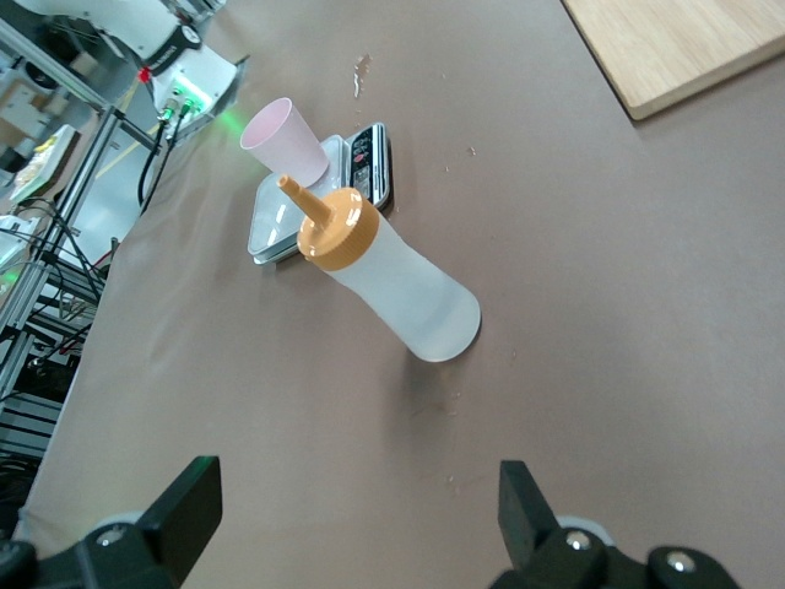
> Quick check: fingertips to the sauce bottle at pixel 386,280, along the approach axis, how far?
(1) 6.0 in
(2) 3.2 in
1
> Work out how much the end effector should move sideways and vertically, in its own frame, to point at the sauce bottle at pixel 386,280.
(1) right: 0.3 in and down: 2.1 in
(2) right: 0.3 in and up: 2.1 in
2
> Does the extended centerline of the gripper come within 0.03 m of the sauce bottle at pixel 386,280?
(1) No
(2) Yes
1
